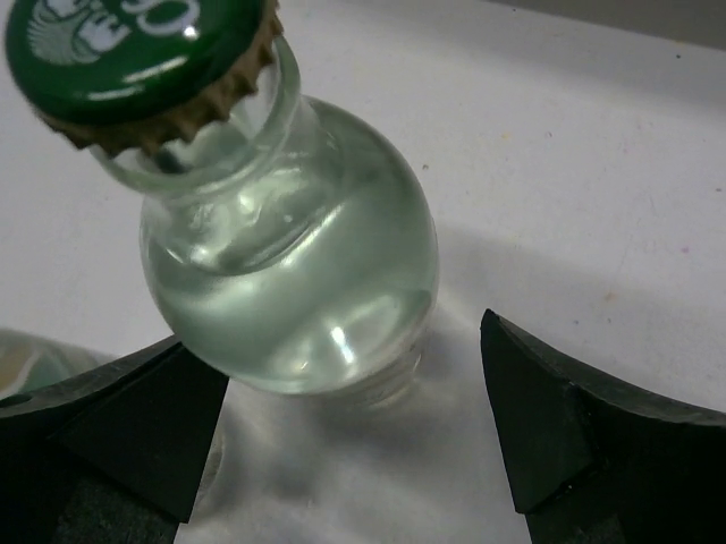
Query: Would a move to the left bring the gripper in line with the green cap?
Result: yes
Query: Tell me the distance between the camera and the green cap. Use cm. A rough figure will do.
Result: 5 centimeters
